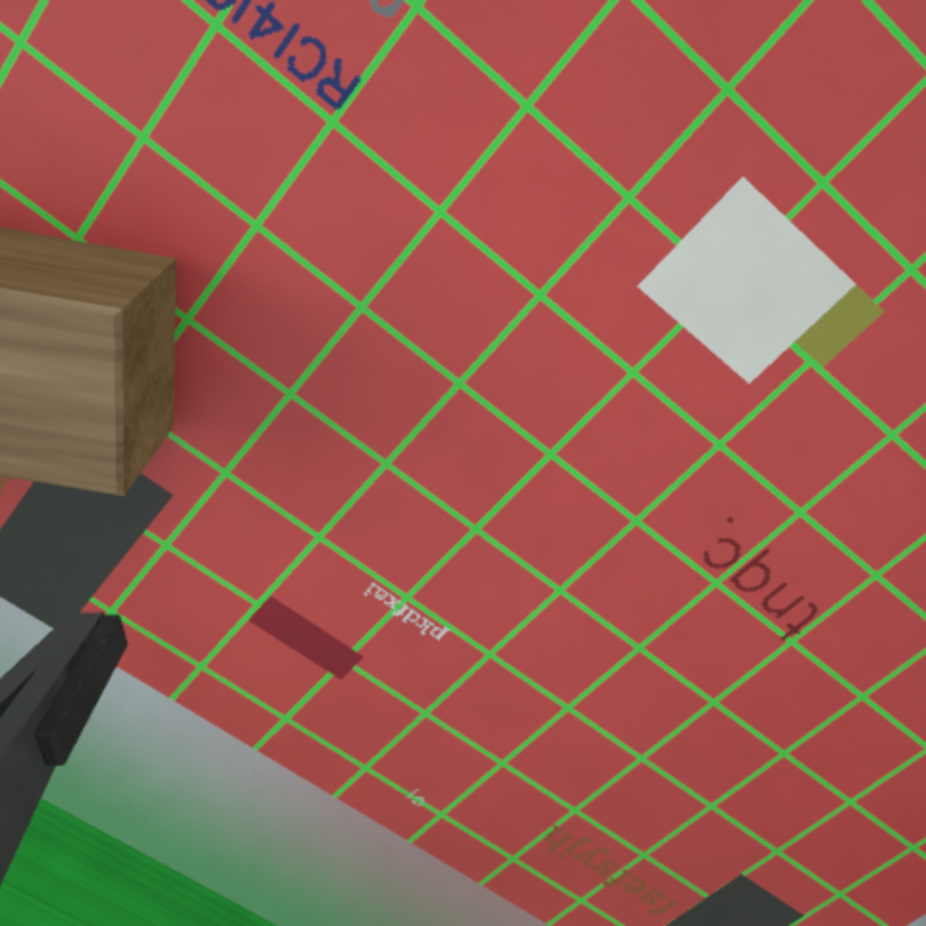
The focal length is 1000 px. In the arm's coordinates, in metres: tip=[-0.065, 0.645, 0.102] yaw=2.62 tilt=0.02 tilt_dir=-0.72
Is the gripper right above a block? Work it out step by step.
Block: at (24, 352)
Where the gripper would land: (537, 231)
Error right in the picture ≈ -0.125 m
Error up in the picture ≈ -0.015 m
Picture right, in the arm's axes = (cos(yaw), sin(yaw)) = (cos(2.62), sin(2.62)) = (-0.867, 0.498)
Picture up, in the arm's axes = (-sin(yaw), cos(yaw)) = (-0.498, -0.867)
Move = error right × picture right + error up × picture up = -0.125 × (-0.867, 0.498) + (-0.015) × (-0.498, -0.867) = (0.116, -0.049) m
Target = tip + move = (-0.065, 0.645) + (0.116, -0.049) = (0.051, 0.596) m
Distance to move = √(0.116² + (-0.049)²) = 0.126 m
Lined up (within 0.02 m)? 0.126 ≥ 0.02, so no
